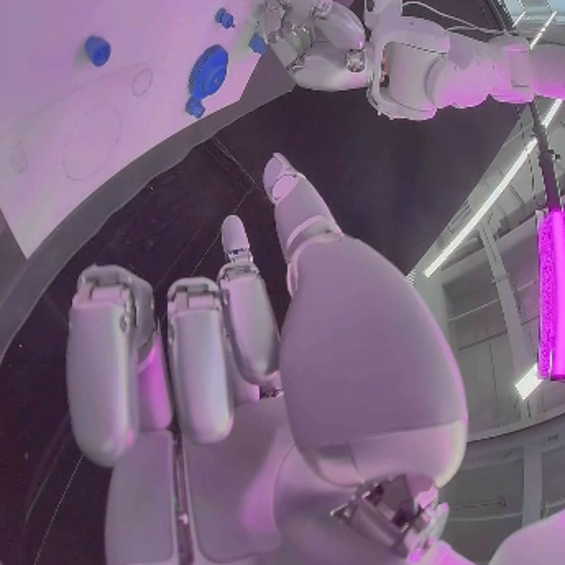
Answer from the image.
| measured depth of the spot at 362,178 | 1.04 metres |
| the spot at 327,189 camera distance | 1.08 metres |
| camera depth of the spot at 120,196 | 0.24 metres |
| camera depth of the spot at 416,160 | 0.96 metres |
| sensor-to-spot at 470,130 distance | 0.83 metres |
| the spot at 468,306 depth | 2.03 metres |
| straight-line distance the spot at 120,196 to the spot at 416,160 | 1.24 metres |
| depth to the spot at 493,306 | 1.85 metres |
